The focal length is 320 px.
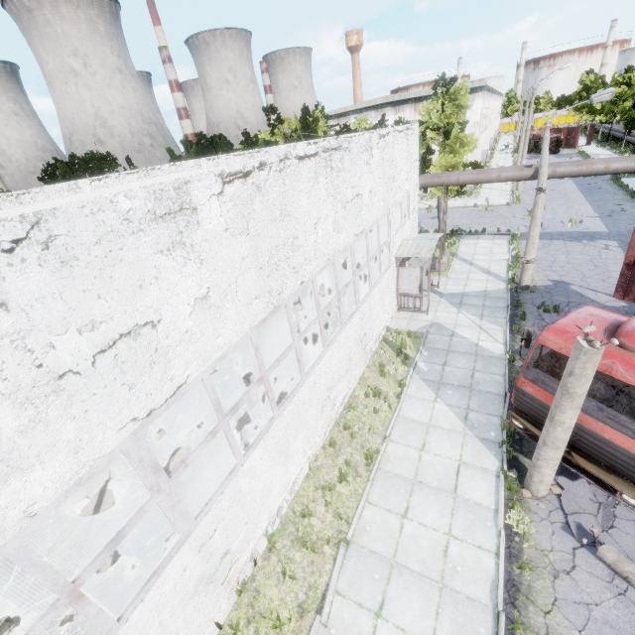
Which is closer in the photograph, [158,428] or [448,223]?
[158,428]

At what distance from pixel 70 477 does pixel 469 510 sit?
8.07 m

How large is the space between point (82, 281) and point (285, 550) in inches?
287

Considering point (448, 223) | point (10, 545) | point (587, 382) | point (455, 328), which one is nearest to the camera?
point (10, 545)

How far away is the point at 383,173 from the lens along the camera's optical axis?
11.8m

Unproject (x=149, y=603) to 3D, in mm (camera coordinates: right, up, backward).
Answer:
(-2545, -4332, -4805)

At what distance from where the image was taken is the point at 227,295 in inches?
216

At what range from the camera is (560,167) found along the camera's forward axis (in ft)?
47.5

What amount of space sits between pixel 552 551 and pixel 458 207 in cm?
3044

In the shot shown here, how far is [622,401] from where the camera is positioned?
7137 mm

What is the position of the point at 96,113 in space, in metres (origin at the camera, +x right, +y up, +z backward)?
(-54.84, 50.65, -78.88)

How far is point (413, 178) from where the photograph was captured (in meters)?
15.8

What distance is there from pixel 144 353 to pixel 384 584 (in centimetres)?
672

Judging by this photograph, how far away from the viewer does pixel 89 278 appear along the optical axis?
11.7ft

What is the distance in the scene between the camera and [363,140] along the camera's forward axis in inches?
388

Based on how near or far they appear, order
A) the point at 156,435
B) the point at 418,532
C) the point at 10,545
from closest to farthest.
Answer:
the point at 10,545
the point at 418,532
the point at 156,435

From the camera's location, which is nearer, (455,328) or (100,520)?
(100,520)

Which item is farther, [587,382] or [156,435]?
[156,435]

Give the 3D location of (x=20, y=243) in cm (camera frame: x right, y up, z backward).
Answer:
(-282, 70, -302)

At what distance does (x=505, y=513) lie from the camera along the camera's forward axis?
7.43 metres

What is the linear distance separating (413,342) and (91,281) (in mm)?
12088

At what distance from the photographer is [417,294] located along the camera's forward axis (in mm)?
14977

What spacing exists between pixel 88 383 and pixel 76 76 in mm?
107853
